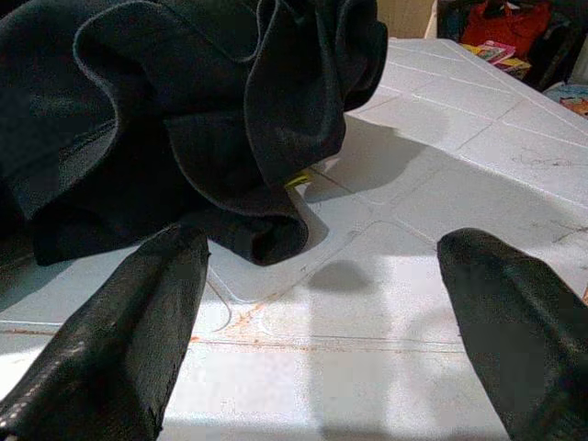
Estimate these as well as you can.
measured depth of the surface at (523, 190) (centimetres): 25.7
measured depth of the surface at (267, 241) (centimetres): 19.9
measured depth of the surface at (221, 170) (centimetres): 19.2
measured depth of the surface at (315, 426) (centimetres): 13.1
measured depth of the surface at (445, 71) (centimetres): 50.0
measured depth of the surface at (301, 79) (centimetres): 18.5
